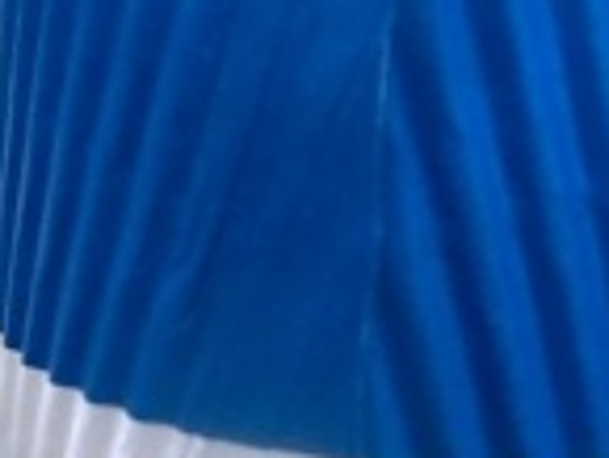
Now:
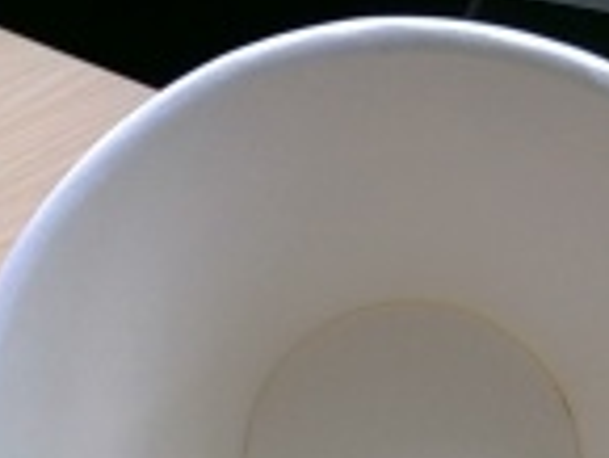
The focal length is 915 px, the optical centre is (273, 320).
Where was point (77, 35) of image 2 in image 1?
out of view
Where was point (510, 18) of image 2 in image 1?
out of view
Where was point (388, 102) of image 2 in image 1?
out of view
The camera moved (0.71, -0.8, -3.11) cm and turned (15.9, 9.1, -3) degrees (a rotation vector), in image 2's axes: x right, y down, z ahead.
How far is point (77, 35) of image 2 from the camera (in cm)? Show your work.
Match in image 1: out of view, so can't triangulate
Estimated depth ≈ 90.3 cm
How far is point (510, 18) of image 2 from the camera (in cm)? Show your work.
Match in image 1: out of view, so can't triangulate
Estimated depth ≈ 17.9 cm
